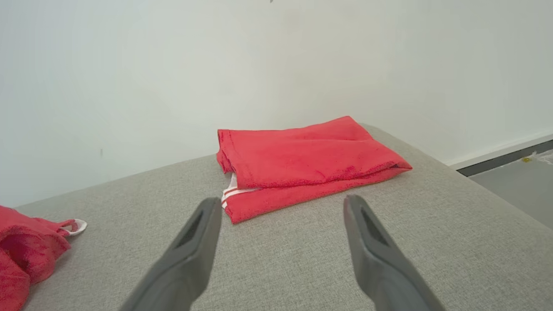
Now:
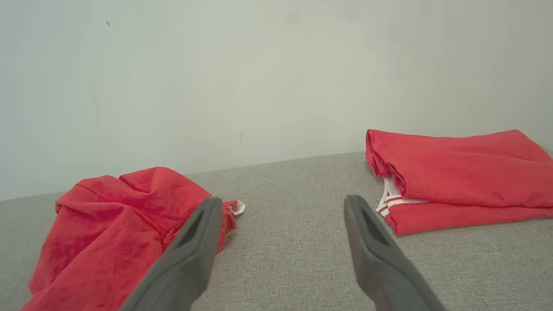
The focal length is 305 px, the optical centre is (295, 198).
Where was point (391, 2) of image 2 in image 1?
[229, 7]
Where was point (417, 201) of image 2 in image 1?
[251, 189]
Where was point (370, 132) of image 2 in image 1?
[220, 132]
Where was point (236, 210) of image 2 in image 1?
[74, 229]
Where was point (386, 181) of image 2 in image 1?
[232, 176]
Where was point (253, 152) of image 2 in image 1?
[119, 168]
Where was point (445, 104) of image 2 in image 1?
[300, 100]
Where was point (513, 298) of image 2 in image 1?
[324, 259]
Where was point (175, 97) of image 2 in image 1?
[13, 119]
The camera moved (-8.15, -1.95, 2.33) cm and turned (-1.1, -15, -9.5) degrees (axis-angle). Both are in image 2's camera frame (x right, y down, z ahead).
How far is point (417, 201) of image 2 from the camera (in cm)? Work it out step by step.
In image 1: (251, 189)
Lens distortion: small
Corrected for the turn = (251, 189) rotated by (1.1, 15, 9.5) degrees = (334, 183)
Shift in x = 334 − 417 = -83 px
Pixels from centre = 334 − 295 = 39 px
Depth = (focal length × move right − pixels from centre × move ahead) / shift = (305 × (-8.15) − 39 × 2.33) / (-83) = (-2485.75 − 90.87) / (-83) = -2576.62 / (-83) = 31.0 cm
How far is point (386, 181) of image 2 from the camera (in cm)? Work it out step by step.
In image 1: (232, 176)
Lens distortion: small
Corrected for the turn = (232, 176) rotated by (1.1, 15, 9.5) degrees = (317, 167)
Shift in x = 317 − 386 = -69 px
Pixels from centre = 317 − 295 = 22 px
Depth = (focal length × move right − pixels from centre × move ahead) / shift = (305 × (-8.15) − 22 × 2.33) / (-69) = (-2485.75 − 51.26) / (-69) = -2537.01 / (-69) = 36.8 cm
